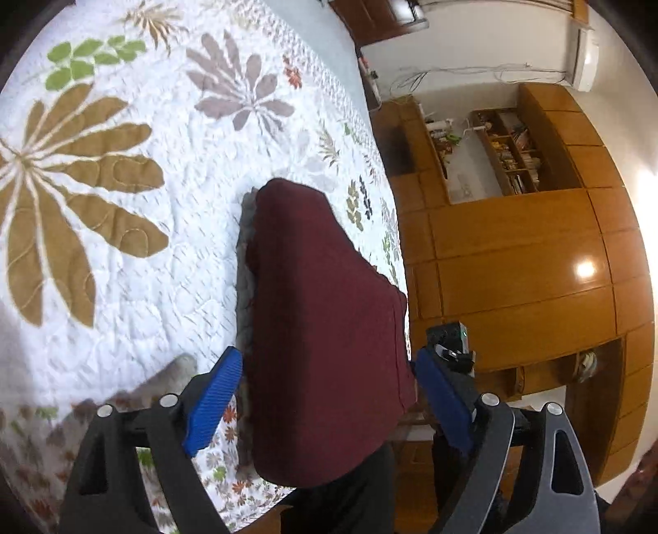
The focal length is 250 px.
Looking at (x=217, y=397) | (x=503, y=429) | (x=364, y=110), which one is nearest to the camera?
(x=503, y=429)

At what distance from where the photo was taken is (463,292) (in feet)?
4.414

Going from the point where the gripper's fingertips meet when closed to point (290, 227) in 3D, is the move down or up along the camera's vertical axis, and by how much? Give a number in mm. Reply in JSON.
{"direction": "up", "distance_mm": 70}

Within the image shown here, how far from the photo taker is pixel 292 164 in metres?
0.257

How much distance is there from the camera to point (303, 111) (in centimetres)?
30.7

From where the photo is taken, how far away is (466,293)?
1337 millimetres

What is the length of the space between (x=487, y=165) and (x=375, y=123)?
1.145m

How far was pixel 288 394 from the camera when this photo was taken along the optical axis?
0.138 m

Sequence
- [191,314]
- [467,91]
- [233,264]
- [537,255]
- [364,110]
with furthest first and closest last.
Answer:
[467,91]
[537,255]
[364,110]
[233,264]
[191,314]

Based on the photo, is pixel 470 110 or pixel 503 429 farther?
pixel 470 110

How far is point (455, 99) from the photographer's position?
67.17 inches

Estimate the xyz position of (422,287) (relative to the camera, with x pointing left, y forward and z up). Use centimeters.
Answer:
(-56.6, 146.0, -4.9)

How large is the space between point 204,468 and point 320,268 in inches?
6.34

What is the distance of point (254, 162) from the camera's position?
197mm

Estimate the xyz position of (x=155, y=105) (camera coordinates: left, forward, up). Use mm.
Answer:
(113, 106, 114)

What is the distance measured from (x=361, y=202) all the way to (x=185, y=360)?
416mm

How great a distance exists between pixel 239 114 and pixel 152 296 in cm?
17.5

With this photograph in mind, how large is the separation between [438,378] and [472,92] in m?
2.658

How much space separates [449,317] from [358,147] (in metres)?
1.166

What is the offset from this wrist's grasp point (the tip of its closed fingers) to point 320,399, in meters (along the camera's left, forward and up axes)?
(0.005, 0.022, -0.044)

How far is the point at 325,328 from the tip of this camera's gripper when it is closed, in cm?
4.3

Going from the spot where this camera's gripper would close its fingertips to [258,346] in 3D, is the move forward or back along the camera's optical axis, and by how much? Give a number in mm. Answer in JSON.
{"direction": "forward", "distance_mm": 24}

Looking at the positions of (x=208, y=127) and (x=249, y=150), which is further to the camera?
(x=249, y=150)

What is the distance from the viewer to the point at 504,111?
1.668 m

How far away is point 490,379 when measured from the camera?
134.1cm

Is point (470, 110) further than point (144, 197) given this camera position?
Yes

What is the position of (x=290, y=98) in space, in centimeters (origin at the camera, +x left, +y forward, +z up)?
(5.2, 27.9, 24.8)
